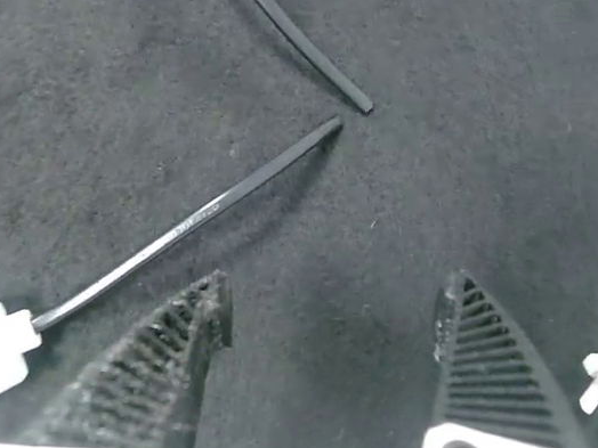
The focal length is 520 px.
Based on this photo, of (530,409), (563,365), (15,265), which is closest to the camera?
(530,409)

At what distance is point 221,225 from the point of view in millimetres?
176

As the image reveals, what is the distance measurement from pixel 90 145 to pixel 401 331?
0.406ft

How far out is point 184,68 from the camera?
18.5 cm

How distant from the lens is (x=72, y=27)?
0.182 meters

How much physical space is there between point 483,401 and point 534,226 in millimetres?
120

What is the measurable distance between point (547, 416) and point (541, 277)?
115 mm

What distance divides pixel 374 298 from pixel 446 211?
4.2 cm

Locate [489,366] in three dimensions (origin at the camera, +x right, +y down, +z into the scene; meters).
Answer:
(0.035, 0.026, 0.098)

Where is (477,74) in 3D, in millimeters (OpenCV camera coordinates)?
(68, -57, 202)

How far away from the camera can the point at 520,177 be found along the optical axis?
0.196 metres

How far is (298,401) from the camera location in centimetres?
16.9

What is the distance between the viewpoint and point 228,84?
186 mm

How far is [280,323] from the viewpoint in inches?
6.80

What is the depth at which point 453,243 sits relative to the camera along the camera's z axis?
7.38 inches

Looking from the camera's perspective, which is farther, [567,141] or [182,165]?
[567,141]

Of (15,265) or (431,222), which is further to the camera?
(431,222)

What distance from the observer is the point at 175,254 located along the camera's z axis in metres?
0.172

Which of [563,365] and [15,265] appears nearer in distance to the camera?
[15,265]

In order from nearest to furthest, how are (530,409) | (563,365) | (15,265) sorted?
(530,409), (15,265), (563,365)

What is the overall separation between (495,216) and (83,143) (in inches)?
5.82

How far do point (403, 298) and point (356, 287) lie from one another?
17 mm

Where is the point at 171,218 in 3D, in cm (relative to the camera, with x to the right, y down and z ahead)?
(-4.3, -0.2, 17.4)
